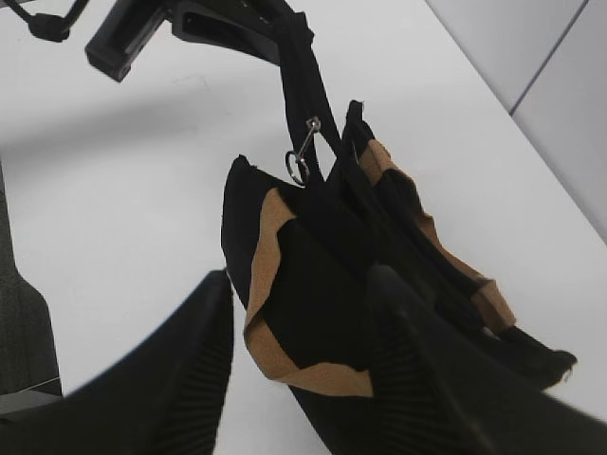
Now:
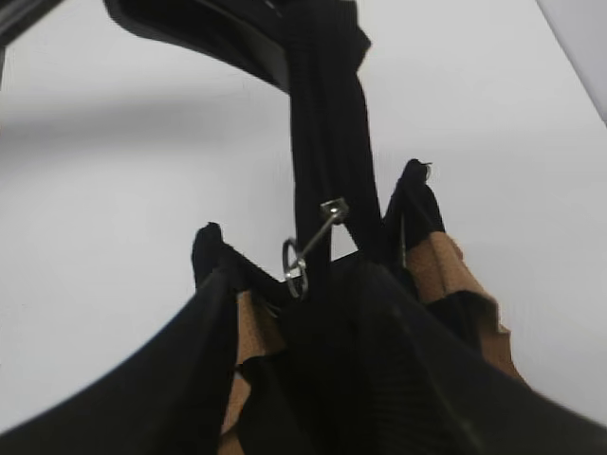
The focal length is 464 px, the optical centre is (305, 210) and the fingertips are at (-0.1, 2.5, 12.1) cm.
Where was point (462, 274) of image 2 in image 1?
[389, 162]
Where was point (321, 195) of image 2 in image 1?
[304, 117]
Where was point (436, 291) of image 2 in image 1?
[377, 174]
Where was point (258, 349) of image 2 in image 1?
[290, 215]
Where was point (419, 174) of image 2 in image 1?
[358, 109]
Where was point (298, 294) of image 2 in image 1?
[302, 181]
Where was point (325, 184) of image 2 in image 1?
[306, 109]
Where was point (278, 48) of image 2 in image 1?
[271, 42]
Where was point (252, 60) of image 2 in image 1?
[255, 50]
